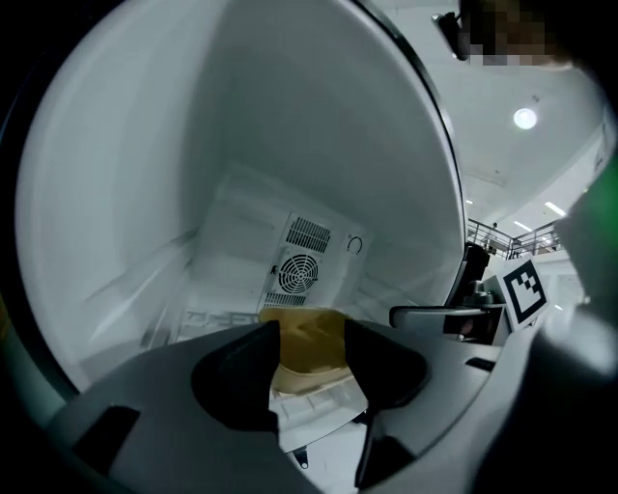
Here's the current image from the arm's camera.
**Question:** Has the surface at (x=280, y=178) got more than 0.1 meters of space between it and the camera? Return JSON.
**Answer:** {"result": true}

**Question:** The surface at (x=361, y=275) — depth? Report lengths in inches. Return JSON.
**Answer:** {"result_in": 14.0}

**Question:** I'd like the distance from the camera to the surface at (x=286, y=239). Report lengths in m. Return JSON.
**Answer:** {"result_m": 0.248}

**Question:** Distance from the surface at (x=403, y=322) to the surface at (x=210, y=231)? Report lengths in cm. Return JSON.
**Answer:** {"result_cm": 27.6}

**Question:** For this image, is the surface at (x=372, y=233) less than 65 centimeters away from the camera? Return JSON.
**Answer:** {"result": true}

